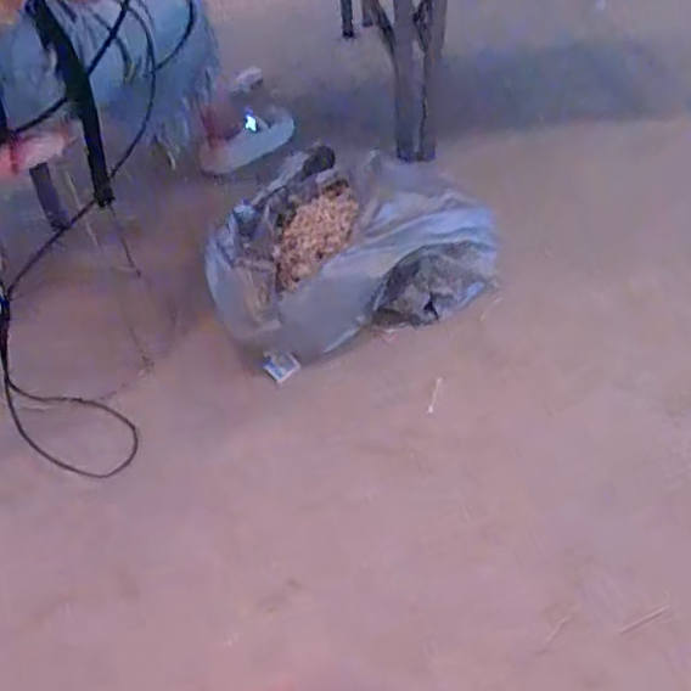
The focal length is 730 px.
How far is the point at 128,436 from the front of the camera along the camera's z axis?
114.8 centimetres

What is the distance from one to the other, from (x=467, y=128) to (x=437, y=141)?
0.287ft

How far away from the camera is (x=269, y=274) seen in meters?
1.310

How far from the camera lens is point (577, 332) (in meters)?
1.265

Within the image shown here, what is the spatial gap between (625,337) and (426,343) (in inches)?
14.34

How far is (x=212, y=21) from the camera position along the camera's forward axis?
49.99 inches

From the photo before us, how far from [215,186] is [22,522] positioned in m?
0.852

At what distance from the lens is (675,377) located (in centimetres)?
120.3

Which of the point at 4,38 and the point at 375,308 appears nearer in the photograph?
the point at 4,38

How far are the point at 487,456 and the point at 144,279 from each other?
74.0cm

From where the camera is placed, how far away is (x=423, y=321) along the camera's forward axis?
3.989 ft

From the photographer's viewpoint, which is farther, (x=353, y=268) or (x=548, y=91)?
(x=548, y=91)

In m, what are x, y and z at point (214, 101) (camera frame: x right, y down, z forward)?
(-0.245, -0.458, 1.378)

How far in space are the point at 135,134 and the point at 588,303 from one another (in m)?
0.836

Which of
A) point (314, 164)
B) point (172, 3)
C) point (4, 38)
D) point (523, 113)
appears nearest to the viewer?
point (4, 38)

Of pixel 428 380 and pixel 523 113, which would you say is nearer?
pixel 428 380

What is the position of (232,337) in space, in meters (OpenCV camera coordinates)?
(-0.185, -0.013, 1.210)

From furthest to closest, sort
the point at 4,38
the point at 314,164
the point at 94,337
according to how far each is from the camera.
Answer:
the point at 314,164 > the point at 94,337 > the point at 4,38

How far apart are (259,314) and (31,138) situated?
43.5 centimetres

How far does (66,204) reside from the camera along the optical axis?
3.361 ft

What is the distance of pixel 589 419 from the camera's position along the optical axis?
110.1 cm

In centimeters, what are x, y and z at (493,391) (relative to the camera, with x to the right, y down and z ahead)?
(22.9, 7.1, 114.0)

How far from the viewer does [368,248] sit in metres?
1.200
